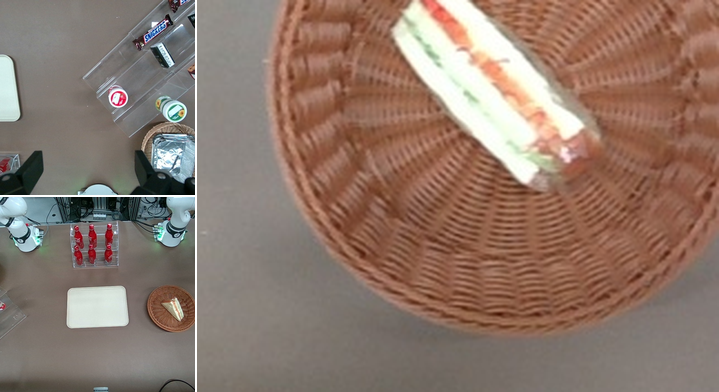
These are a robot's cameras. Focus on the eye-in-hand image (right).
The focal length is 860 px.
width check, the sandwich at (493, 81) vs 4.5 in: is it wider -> no
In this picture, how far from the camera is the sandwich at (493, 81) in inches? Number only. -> 18.5
